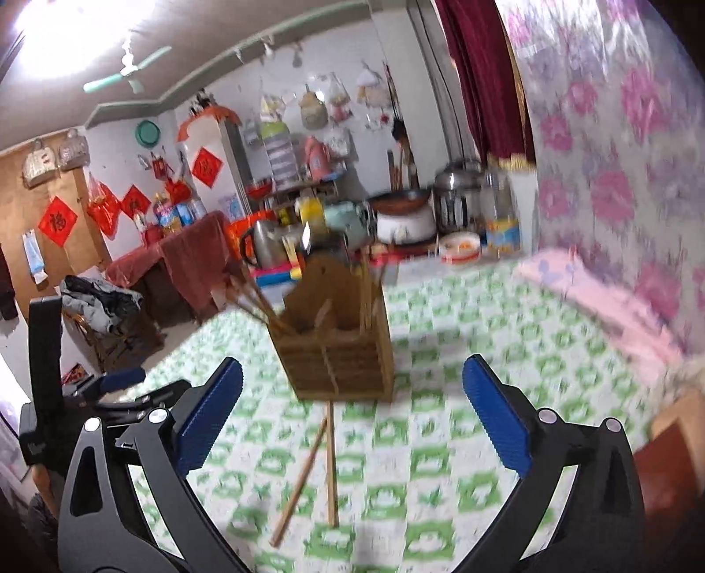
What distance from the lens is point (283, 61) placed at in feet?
6.259

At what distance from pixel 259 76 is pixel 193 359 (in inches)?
106.81

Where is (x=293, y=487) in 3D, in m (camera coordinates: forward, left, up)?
(0.235, 0.067, -0.230)

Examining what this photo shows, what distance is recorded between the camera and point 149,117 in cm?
202.1

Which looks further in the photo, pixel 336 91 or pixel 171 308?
pixel 171 308

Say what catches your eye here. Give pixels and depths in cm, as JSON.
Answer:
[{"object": "holder", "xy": [339, 347], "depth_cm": 32.2}]

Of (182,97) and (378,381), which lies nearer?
(378,381)

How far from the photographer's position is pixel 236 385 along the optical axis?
0.340 feet

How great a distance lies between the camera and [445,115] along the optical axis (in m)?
1.824

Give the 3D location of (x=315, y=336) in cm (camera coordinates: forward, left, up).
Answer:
(32.3, 4.5, -6.5)

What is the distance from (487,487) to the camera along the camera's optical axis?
182 millimetres

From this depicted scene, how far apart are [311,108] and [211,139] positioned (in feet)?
3.231

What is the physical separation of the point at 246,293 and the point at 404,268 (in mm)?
578

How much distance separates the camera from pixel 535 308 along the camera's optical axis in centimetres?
42.4

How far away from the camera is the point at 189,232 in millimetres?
1716

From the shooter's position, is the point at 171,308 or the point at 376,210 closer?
the point at 376,210

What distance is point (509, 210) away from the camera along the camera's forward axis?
25.50 inches

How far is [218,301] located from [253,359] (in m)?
1.767
